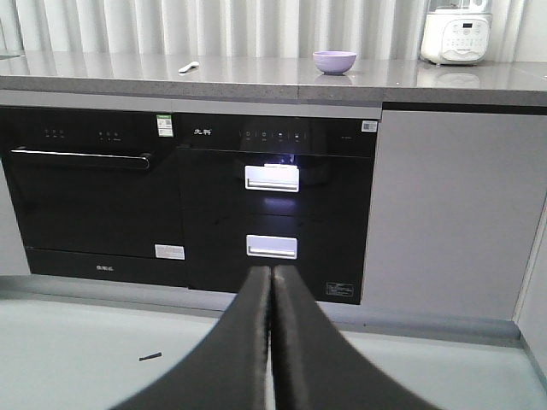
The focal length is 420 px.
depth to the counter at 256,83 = 116 centimetres
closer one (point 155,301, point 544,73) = Point 544,73
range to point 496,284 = 130 centimetres
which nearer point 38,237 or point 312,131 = Point 312,131
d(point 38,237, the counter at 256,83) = 95 centimetres
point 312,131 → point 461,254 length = 58 centimetres
